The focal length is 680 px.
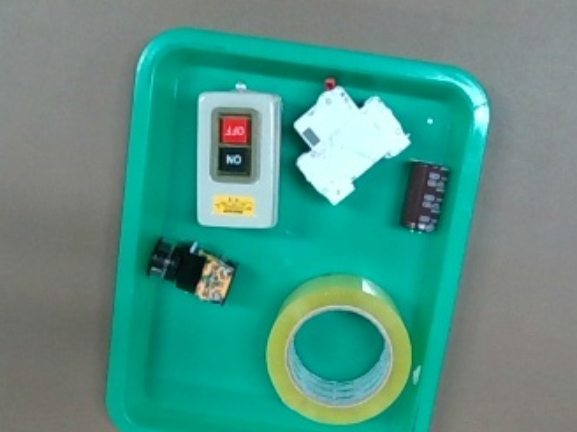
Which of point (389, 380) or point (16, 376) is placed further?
point (16, 376)

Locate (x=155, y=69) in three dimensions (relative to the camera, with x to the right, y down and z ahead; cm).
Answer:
(-9.8, -10.7, 51.4)

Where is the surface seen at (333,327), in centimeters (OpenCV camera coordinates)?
(3.7, 9.3, 56.0)

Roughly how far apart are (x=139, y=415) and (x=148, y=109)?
0.250 metres

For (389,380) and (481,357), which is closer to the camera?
(389,380)

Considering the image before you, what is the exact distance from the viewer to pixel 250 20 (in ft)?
1.754

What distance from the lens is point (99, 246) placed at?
56.4 cm

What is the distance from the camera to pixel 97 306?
57.0 centimetres

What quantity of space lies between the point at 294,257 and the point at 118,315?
0.148 metres

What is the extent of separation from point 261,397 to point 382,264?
0.154 metres

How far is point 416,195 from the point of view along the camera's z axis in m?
0.520

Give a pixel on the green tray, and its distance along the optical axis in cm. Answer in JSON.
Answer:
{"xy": [194, 381], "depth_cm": 57.2}

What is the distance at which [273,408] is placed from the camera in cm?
57.1

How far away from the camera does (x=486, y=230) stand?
0.545 m

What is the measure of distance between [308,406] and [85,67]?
31.8 centimetres

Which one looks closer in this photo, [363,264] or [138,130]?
[138,130]

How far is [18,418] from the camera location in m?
0.587

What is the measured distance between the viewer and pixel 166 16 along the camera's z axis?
0.538 m
